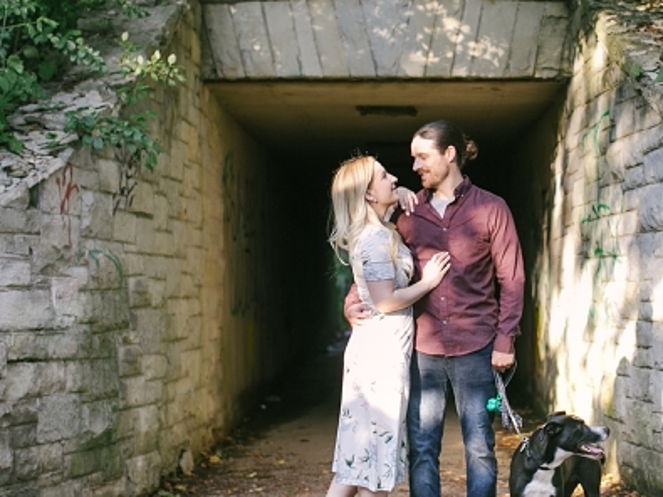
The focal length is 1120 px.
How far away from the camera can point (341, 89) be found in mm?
9177

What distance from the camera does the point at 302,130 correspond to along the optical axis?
11.5 metres

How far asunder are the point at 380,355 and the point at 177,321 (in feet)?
10.6

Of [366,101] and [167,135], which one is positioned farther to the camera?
[366,101]

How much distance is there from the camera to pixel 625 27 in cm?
727

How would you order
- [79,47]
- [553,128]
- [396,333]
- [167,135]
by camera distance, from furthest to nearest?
[553,128]
[167,135]
[79,47]
[396,333]

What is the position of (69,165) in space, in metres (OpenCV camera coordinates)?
(-1.36, -0.44, 6.01)

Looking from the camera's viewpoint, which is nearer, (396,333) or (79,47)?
(396,333)

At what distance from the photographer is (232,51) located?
862 cm

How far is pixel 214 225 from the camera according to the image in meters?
9.30

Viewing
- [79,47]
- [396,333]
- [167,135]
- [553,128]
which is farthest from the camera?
[553,128]

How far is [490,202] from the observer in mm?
4851

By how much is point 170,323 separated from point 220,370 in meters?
1.89

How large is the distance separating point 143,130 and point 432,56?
103 inches

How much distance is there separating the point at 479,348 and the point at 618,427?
2.71 metres

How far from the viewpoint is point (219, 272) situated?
9.43 m

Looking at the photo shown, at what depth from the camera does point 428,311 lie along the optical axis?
4837 mm

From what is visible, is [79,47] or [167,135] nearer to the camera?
[79,47]

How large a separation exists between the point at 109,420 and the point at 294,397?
20.7ft

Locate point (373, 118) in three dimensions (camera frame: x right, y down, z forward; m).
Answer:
(0.41, -1.27, 10.91)

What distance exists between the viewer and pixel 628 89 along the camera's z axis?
689 cm

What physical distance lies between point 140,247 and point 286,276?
7684mm

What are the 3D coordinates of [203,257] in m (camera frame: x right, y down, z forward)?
(-0.97, 0.07, 8.77)
